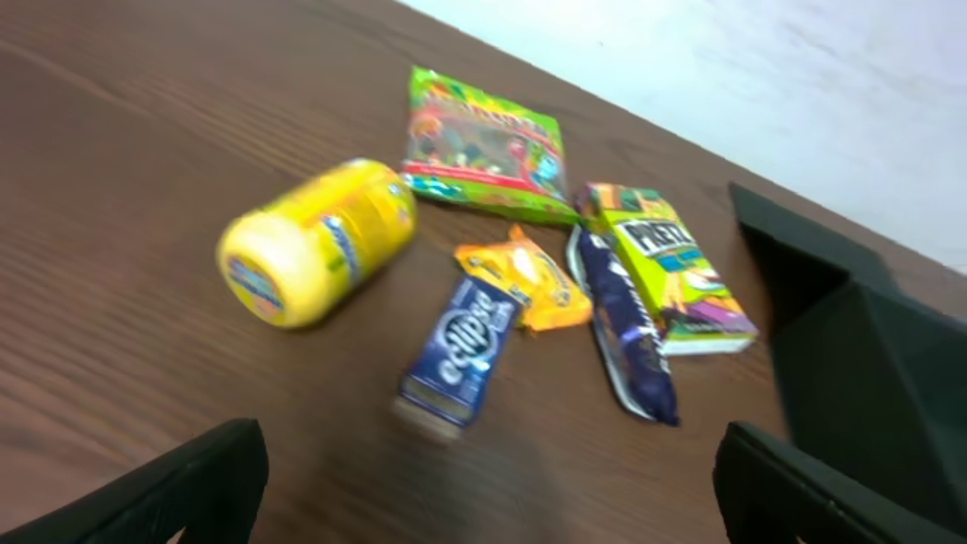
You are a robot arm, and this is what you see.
Q1. how long the blue packet @ (626, 331) in real life
I need it in cm.
A1. 13.2 centimeters.

Q2. Tell me the width of the blue packet @ (626, 331) in the real world. I need it in cm.
A2. 3.5 centimeters.

